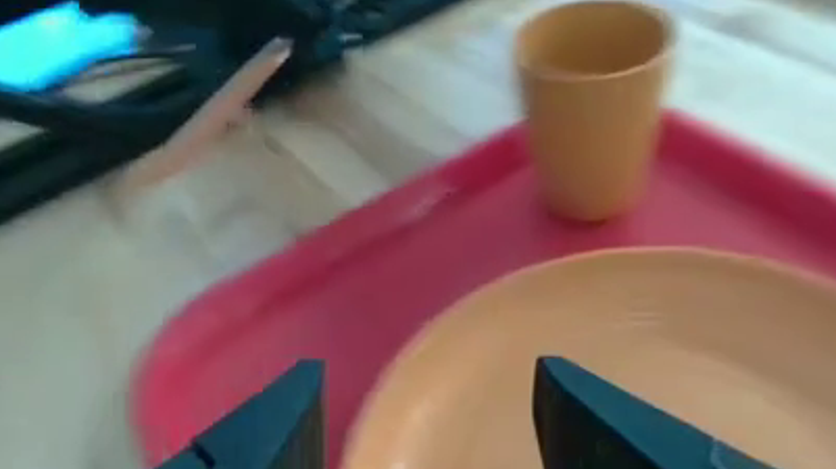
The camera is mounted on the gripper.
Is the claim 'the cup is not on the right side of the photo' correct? no
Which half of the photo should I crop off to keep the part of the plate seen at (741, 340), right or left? left
